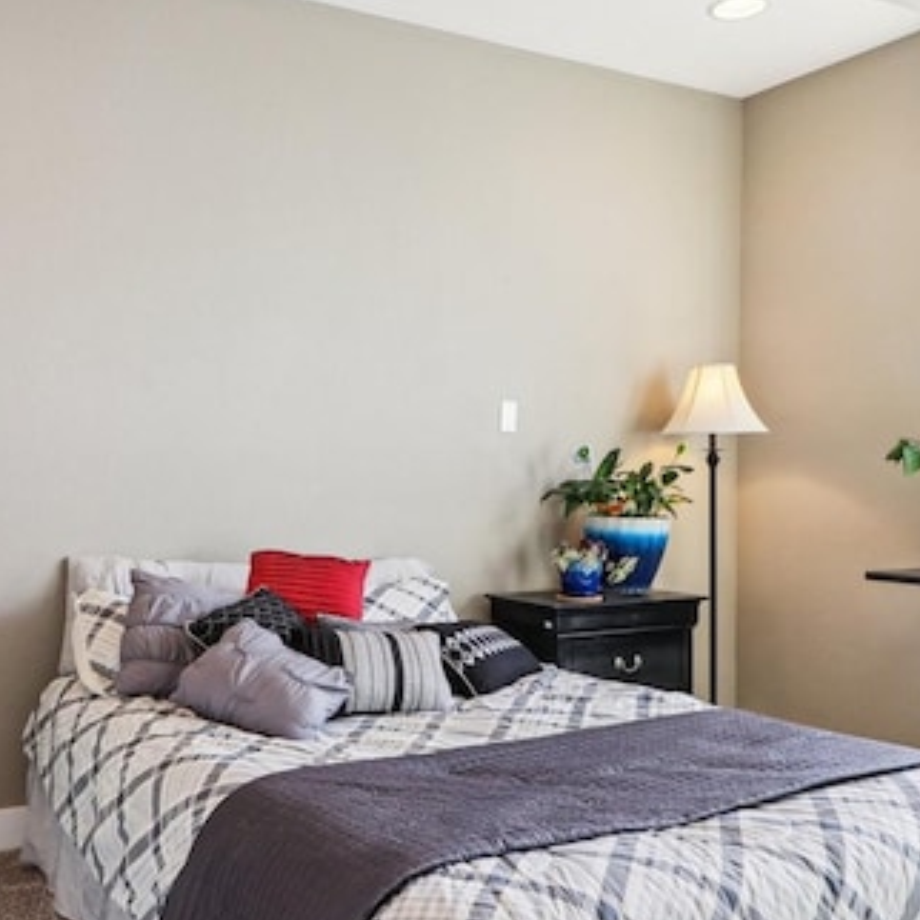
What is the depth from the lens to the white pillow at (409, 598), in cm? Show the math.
Edge pixels: (364, 601), (452, 601)
Real span across the line of sight ≈ 27.2 cm
Apparent span = 452 - 364 = 88 px
Focal length ≈ 1090 px
Distance = focal length * real span / apparent span = 1090 * 27.2 / 88 = 336.9 cm
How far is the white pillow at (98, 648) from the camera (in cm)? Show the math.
Edge pixels: (102, 590), (91, 694)
Real span across the line of sight ≈ 28.3 cm
Apparent span = sqrt((102 - 91)^2 + (694 - 590)^2) = 105 px
Distance = focal length * real span / apparent span = 1090 * 28.3 / 105 = 293.8 cm
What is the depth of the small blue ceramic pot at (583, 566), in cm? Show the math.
Edge pixels: (581, 540), (581, 599)
Real span across the line of sight ≈ 20.2 cm
Apparent span = 599 - 540 = 59 px
Distance = focal length * real span / apparent span = 1090 * 20.2 / 59 = 373.2 cm
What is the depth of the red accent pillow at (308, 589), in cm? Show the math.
Edge pixels: (247, 578), (365, 590)
Real span across the line of sight ≈ 34.1 cm
Apparent span = sqrt((365 - 247)^2 + (590 - 578)^2) = 119 px
Distance = focal length * real span / apparent span = 1090 * 34.1 / 119 = 312.3 cm
